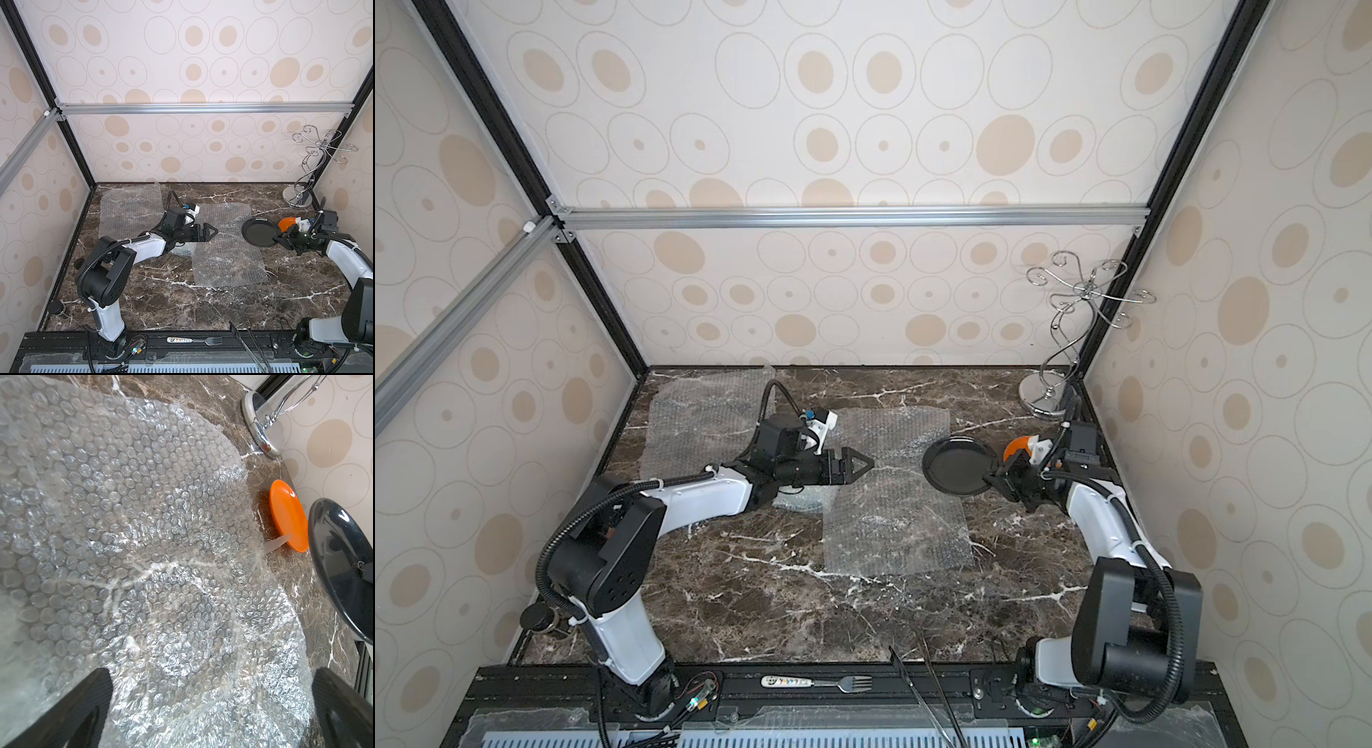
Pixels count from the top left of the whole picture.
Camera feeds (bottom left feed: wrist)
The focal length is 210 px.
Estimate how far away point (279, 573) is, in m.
0.378
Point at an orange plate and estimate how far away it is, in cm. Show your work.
Position in the image: (289, 516)
Edge pixels: (274, 481), (304, 552)
Span in pixels = sqrt((304 - 274)^2 + (552 - 481)^2) = 77 px
Real span ≈ 15.0 cm
Depth = focal length * real span / span in pixels = 210 * 15.0 / 77 = 40.9 cm
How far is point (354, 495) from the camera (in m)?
0.540
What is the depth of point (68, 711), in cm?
6.9
